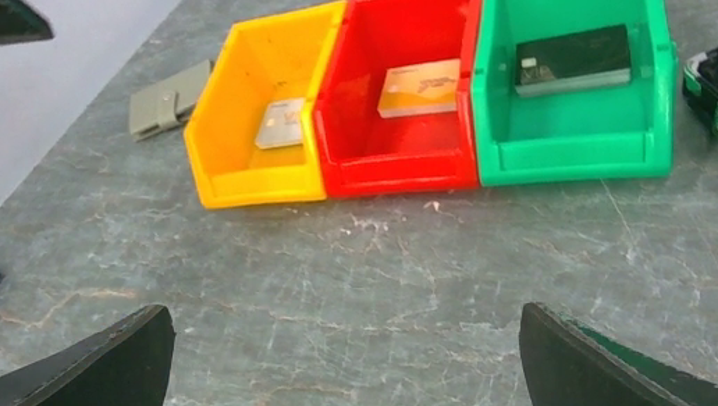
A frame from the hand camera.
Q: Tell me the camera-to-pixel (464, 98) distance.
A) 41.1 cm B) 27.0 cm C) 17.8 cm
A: A)
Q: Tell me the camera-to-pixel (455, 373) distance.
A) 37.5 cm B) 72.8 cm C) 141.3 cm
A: A)
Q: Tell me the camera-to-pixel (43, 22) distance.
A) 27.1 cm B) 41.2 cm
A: B)
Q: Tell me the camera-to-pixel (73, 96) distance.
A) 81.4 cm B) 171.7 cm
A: A)
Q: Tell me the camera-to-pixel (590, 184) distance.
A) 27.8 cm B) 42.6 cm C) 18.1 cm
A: B)
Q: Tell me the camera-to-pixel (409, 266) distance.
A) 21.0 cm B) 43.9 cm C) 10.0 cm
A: B)
